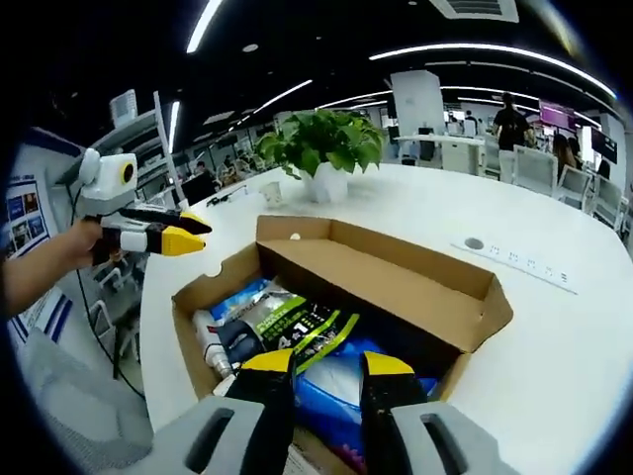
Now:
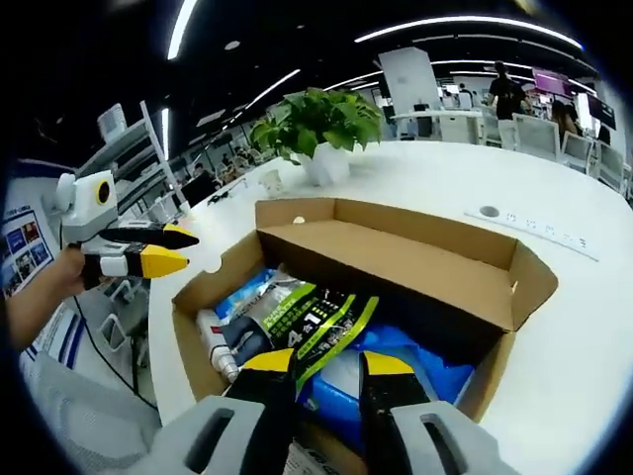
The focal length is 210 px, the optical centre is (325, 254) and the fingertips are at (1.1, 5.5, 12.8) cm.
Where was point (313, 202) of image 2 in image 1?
[310, 221]
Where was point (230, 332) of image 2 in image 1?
[225, 332]
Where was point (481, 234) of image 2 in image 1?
[460, 266]
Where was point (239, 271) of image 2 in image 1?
[237, 278]
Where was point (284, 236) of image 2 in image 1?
[281, 251]
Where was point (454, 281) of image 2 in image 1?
[426, 307]
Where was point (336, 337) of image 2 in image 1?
[320, 345]
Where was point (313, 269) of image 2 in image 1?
[304, 284]
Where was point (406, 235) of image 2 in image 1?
[394, 261]
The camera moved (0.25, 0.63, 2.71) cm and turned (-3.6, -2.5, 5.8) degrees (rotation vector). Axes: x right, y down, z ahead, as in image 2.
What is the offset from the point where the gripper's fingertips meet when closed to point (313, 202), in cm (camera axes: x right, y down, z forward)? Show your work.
Match in image 1: (310, 221)
Lens distortion: small
With the camera's turn undone = (310, 221) rotated by (3.6, 2.5, -5.8) degrees = (315, 209)
Parallax in y = 209 - 202 = 7 px, too small to triangulate
Estimated depth: about 33.1 cm
Right of the camera: about -2.1 cm
Down from the camera: about -8.4 cm
From the fingertips = (right, down, depth) - fingertips = (-2.1, -8.4, 33.1) - (1.1, 5.5, 12.8) = (-3.2, -13.9, 20.3) cm
Would the fingertips close on that exact spot? no
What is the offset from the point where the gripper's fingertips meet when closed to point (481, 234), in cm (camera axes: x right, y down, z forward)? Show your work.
Match in image 1: (460, 266)
Lens distortion: too large to triangulate
Estimated depth: about 19.5 cm
Right of the camera: about 18.1 cm
Down from the camera: about -2.4 cm
From the fingertips = (right, down, depth) - fingertips = (18.1, -2.4, 19.5) - (1.1, 5.5, 12.8) = (17.0, -7.9, 6.7) cm
Would the fingertips close on that exact spot? no
